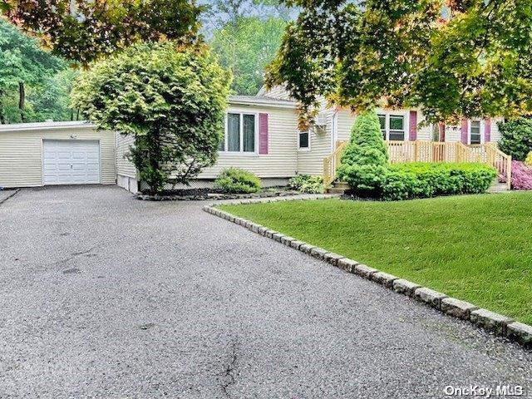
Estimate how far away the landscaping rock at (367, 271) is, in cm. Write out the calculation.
Edges: (355, 267), (373, 273)
Physical span ≈ 22.6 cm
Span in pixels = √((373 − 355)² + (273 − 267)²) = 19 px
Focal length ≈ 430 px
Depth = focal length × physical span ÷ span in pixels = 430 × 22.6 ÷ 19 = 511.5 cm
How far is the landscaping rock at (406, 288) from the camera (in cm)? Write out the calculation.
Edges: (393, 283), (415, 291)
Physical span ≈ 23.1 cm
Span in pixels = √((415 − 393)² + (291 − 283)²) = 23 px
Depth = focal length × physical span ÷ span in pixels = 430 × 23.1 ÷ 23 = 431.9 cm
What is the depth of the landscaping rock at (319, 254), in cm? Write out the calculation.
Edges: (311, 249), (324, 256)
Physical span ≈ 20.5 cm
Span in pixels = √((324 − 311)² + (256 − 249)²) = 15 px
Depth = focal length × physical span ÷ span in pixels = 430 × 20.5 ÷ 15 = 587.7 cm
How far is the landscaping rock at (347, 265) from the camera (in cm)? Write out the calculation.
Edges: (338, 261), (354, 267)
Physical span ≈ 21.2 cm
Span in pixels = √((354 − 338)² + (267 − 261)²) = 17 px
Depth = focal length × physical span ÷ span in pixels = 430 × 21.2 ÷ 17 = 536.2 cm
